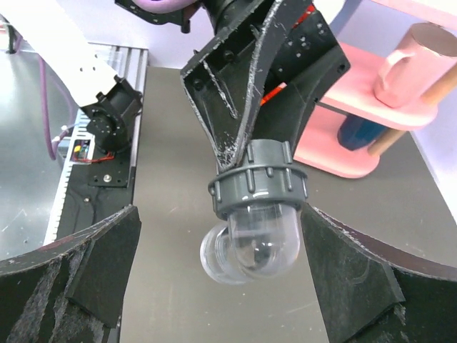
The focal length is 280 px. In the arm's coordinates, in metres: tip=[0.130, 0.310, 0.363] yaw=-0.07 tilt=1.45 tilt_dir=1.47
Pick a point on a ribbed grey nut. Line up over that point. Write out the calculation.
Ribbed grey nut: at (267, 178)
Spot straight below the gripper: (176, 304)
Gap right in the image ≈ 0.027 m
Gap up in the image ≈ 0.024 m
Image right, in the arm's axes = (cos(yaw), sin(yaw)) = (cos(-0.07), sin(-0.07)) = (0.998, -0.070)
Image up, in the arm's axes = (-sin(yaw), cos(yaw)) = (0.070, 0.998)
Move = gap right × image right + gap up × image up = 0.027 × (0.998, -0.070) + 0.024 × (0.070, 0.998) = (0.029, 0.022) m
Goal = tip + move = (0.130, 0.310) + (0.029, 0.022) = (0.159, 0.332) m
Length of the move = √(0.029² + 0.022²) = 0.036 m
Lined up before moving (within 0.02 m)? 0.036 ≥ 0.02, so no
